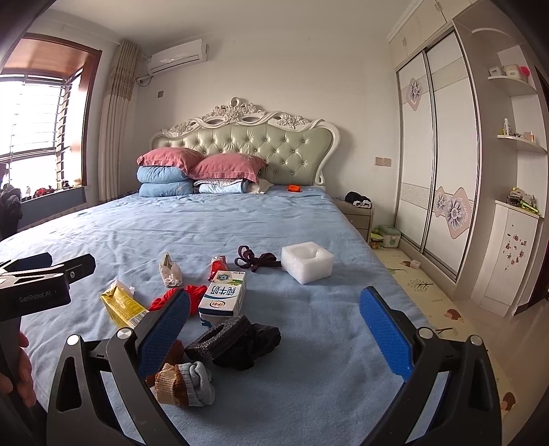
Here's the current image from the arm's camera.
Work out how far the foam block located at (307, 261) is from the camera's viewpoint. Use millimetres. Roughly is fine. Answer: approximately 403 mm
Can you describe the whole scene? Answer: A large bed with an ornate tufted headboard fills most of a bedroom, with pink and blue pillows at its far end and assorted packets, cloths and a white block lying on the covers. A window with a curtain is on the left, an air conditioner hangs on the wall, and a wardrobe with sliding doors and shelves stands on the right. Black gripper jaws with blue pads reach in from the bottom, and part of a hand shows at the left edge.
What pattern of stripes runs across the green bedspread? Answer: The bedspread is plain blue, not green or striped.
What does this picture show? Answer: A gripper with blue-padded jaws is held over a bed scattered with small objects in a bedroom.
